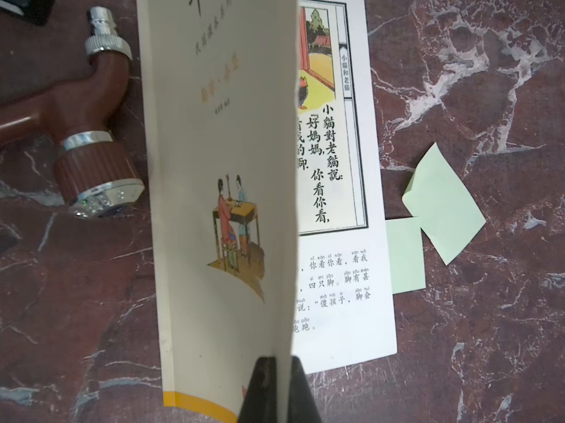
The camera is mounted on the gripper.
(1) If depth keying removed only the more distant of the pale green paper sticky note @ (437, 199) and the brown nozzle, would the brown nozzle stay in the picture?
a. no b. yes
Solution: b
(2) If you read the photo like a line of Hebrew text, does the brown nozzle come before or after the middle?
a. after b. before
Solution: a
(3) Moving straight from the camera at a steady speed, which of the pale green paper sticky note or the brown nozzle would be reached later?
a. the pale green paper sticky note b. the brown nozzle
Solution: a
(4) Slicing the image top to bottom at a point between the pale green paper sticky note and the brown nozzle, would the brown nozzle be in the left or right half?
a. right b. left
Solution: b
(5) Pulling the pale green paper sticky note toward the side edge of the photo it's farthest from: left or right?
a. left b. right
Solution: a
